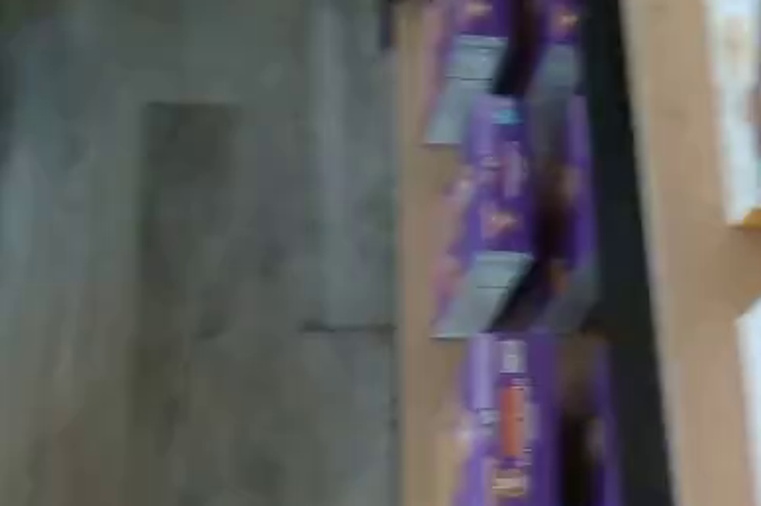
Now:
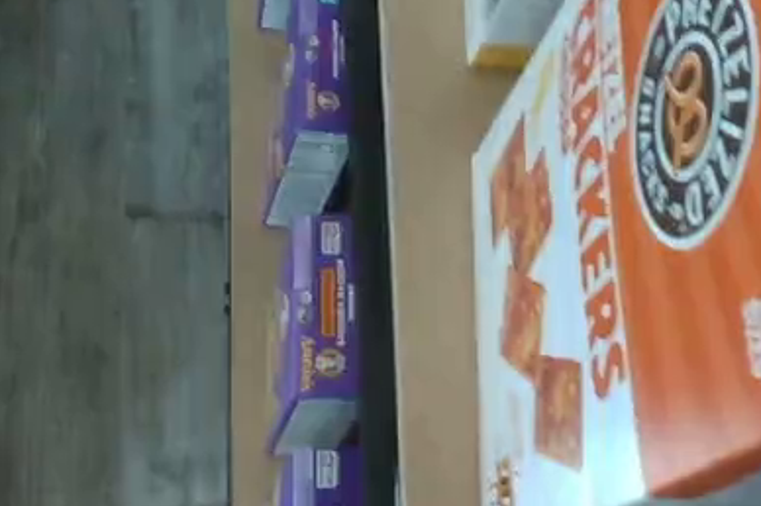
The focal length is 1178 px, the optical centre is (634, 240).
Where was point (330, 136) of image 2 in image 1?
[512, 254]
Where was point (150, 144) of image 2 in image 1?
[321, 259]
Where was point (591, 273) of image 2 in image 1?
out of view
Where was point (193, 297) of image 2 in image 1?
[361, 409]
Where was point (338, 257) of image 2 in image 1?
[521, 376]
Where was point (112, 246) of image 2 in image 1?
[287, 359]
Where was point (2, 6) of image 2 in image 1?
[185, 130]
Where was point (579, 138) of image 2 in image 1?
out of view
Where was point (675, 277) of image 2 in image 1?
out of view
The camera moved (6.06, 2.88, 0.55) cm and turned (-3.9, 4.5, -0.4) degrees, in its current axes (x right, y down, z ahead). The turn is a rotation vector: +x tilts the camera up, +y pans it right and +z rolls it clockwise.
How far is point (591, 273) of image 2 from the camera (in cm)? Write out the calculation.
Same point in image 1: out of view, so can't triangulate
Estimated depth: about 27.8 cm
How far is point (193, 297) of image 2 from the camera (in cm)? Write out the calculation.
Same point in image 1: (361, 409)
Lens distortion: small
With the camera's turn undone = (361, 409) rotated by (3.9, -4.5, 0.4) degrees = (263, 328)
Disparity in x = 263 - 193 = 70 px
Pixels from centre = 263 - 634 = -371 px
Depth = (focal length * move right - pixels from centre * move ahead) / disparity = (1178 * 6.06 - (-371) * 0.55) / 70 = (7138.68 - (-204.05)) / 70 = 7342.73 / 70 = 104.9 cm
